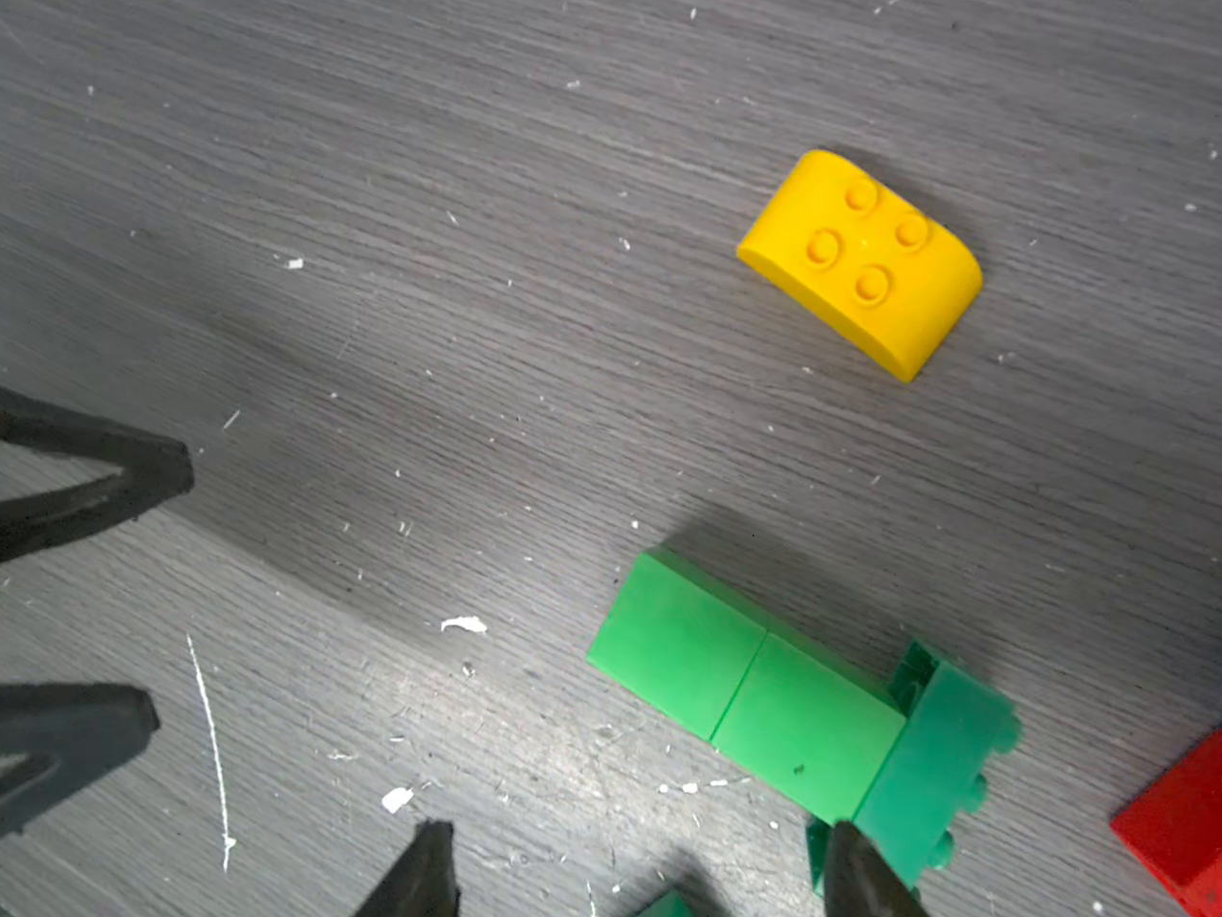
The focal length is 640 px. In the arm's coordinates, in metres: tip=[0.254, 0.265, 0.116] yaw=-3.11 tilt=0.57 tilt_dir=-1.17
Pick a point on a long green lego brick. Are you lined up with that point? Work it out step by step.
Long green lego brick: at (679, 638)
Where the gripper would land: (718, 721)
Gap right in the picture ~ -0.010 m
Gap up in the picture ~ 0.019 m
Picture right, in the arm's axes = (cos(yaw), sin(yaw)) = (cos(-3.11), sin(-3.11)) = (-1.000, -0.032)
Picture up, in the arm's axes = (-sin(yaw), cos(yaw)) = (0.032, -1.000)
Move = gap right * picture right + gap up * picture up = -0.010 * (-1.000, -0.032) + 0.019 * (0.032, -1.000) = (0.011, -0.019) m
New position = tip + move = (0.254, 0.265) + (0.011, -0.019) = (0.265, 0.246) m
Distance to move = sqrt(0.011**2 + (-0.019)**2) = 0.022 m
Lined up (within 0.02 m)? 0.022 >= 0.02, so no
